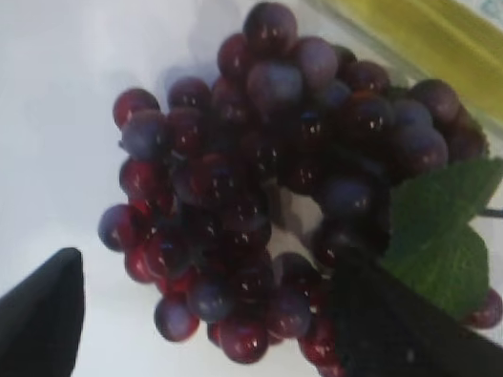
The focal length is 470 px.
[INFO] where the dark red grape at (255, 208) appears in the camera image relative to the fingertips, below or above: above
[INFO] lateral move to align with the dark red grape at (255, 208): right 17 mm
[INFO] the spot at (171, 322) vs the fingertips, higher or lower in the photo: lower
